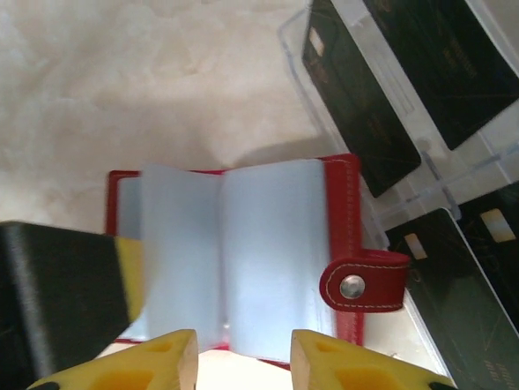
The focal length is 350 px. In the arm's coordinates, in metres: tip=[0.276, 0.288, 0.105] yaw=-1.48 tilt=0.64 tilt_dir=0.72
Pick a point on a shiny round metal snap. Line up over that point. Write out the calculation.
Shiny round metal snap: pixel (352, 286)
Spot straight below the gripper: (298, 305)
Error right in the image ≈ 0.024 m
Error up in the image ≈ 0.011 m
Image right, in the arm's axes = (cos(yaw), sin(yaw)) = (cos(-1.48), sin(-1.48)) = (0.091, -0.996)
Image up, in the arm's axes = (-sin(yaw), cos(yaw)) = (0.996, 0.091)
Move = error right × image right + error up × image up = 0.024 × (0.091, -0.996) + 0.011 × (0.996, 0.091) = (0.013, -0.023) m
New position = tip + move = (0.276, 0.288) + (0.013, -0.023) = (0.289, 0.265) m
Length of the move = √(0.013² + (-0.023)²) = 0.026 m
Lined up before the move (within 0.02 m)? 0.026 ≥ 0.02, so no
